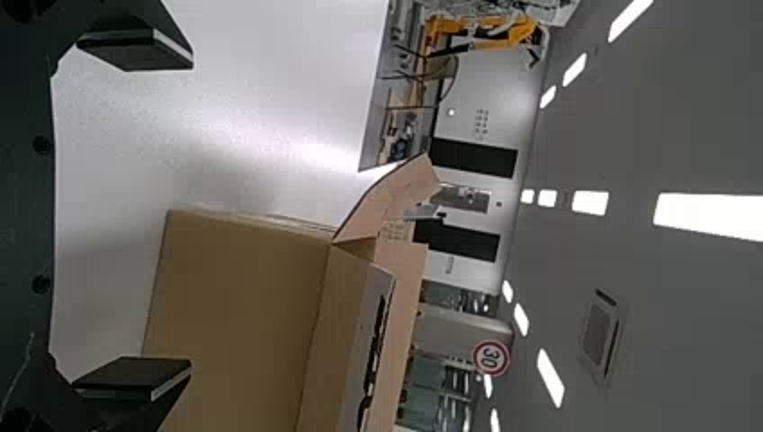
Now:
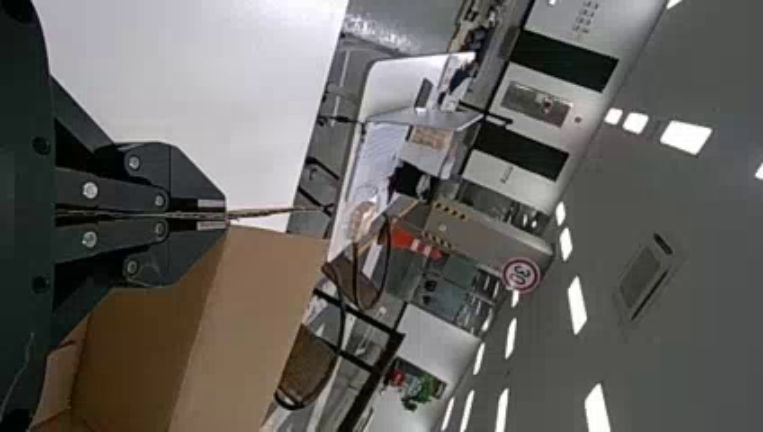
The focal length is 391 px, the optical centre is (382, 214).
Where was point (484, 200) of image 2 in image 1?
[435, 294]
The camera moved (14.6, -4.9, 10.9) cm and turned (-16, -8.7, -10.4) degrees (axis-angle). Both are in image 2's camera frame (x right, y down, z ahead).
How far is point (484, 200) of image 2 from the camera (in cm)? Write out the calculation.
Same point in image 1: (435, 294)
Lens distortion: small
With the camera's turn undone = (435, 294) rotated by (16, 8.7, 10.4) degrees = (490, 199)
Shift in x = 490 − 484 = 6 px, too small to triangulate
Depth ≈ 861.8 cm
